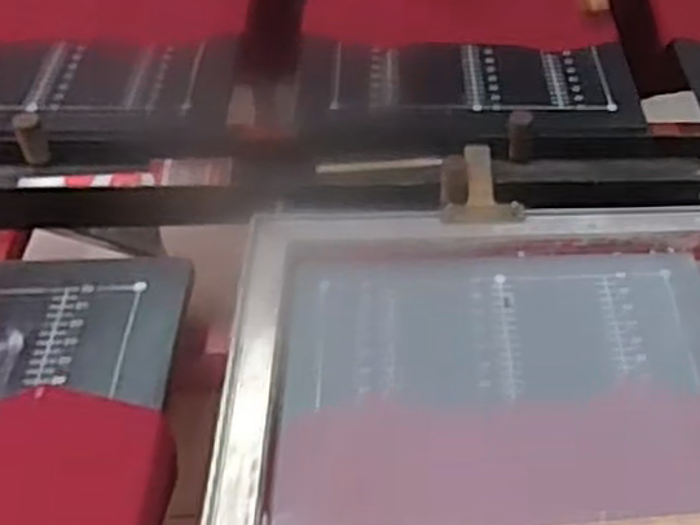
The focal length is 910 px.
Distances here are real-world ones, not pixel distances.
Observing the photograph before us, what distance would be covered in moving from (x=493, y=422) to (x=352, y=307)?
6.90 inches

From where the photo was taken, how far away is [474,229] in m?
0.840

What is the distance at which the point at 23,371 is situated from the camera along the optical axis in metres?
0.790

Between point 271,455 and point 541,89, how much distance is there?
0.543m

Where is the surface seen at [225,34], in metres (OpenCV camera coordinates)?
(-0.144, -0.281, 1.158)

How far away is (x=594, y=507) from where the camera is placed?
654mm

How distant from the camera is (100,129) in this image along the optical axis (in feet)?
3.240

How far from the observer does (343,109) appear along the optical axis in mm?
1021

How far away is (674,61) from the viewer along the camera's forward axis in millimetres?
1096

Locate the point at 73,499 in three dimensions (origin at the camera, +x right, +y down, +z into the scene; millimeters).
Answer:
(-188, 167, 701)

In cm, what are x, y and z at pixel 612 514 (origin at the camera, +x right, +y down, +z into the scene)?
(19.3, 18.6, 64.7)

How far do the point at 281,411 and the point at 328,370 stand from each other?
0.053 m

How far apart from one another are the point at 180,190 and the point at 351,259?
0.611 feet

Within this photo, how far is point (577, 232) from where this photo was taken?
0.832 metres

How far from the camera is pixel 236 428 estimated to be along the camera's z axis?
0.706m

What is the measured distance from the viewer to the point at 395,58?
109.5 centimetres
